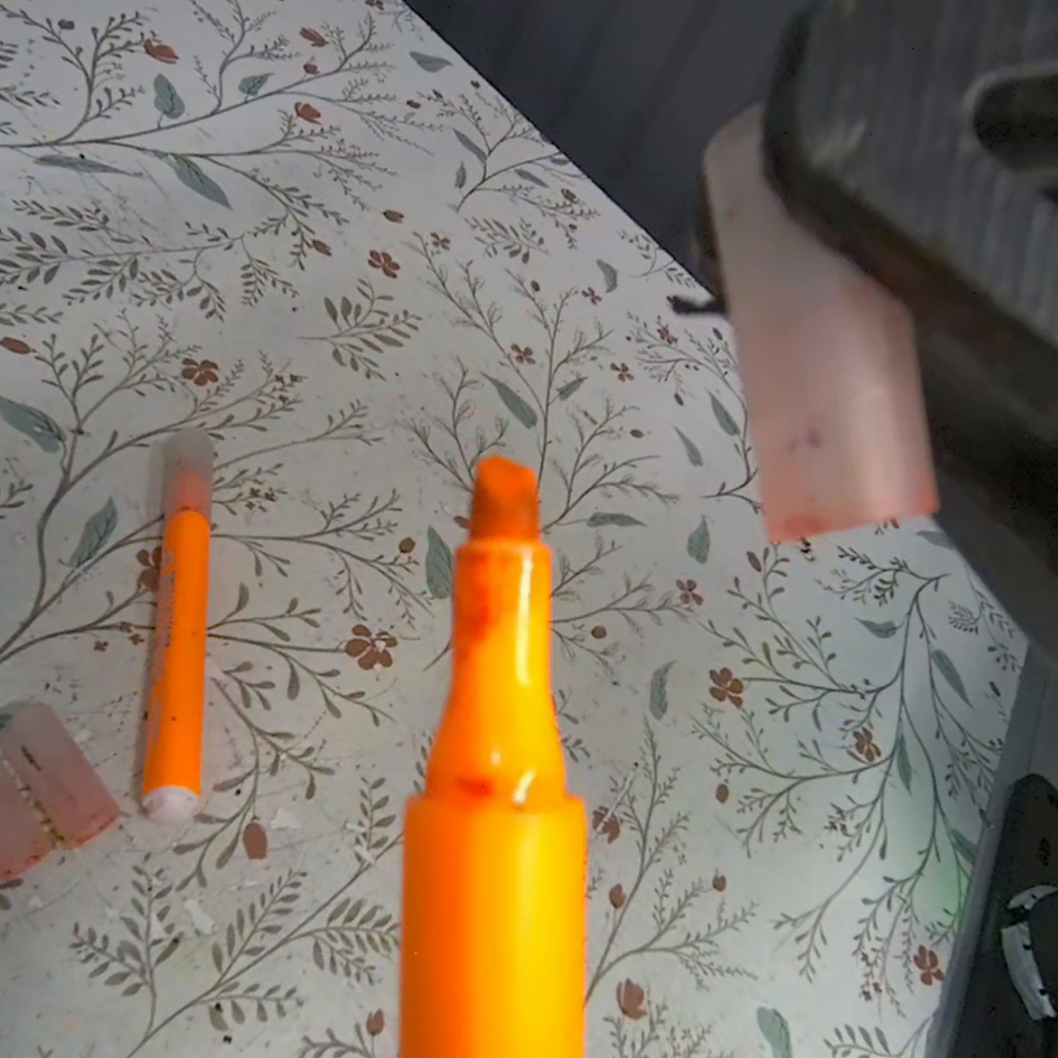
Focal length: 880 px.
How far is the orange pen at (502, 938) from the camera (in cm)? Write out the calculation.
True size ≈ 1.4 cm
Edges: (404, 937), (585, 940)
Size in pixels = sqrt((585 - 404)^2 + (940 - 937)^2) = 181 px
Depth = focal length * true size / size in pixels = 880 * 1.4 / 181 = 6.8 cm
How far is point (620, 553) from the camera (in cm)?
39.7
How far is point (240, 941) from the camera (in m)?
0.25
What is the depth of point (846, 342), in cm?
7.7
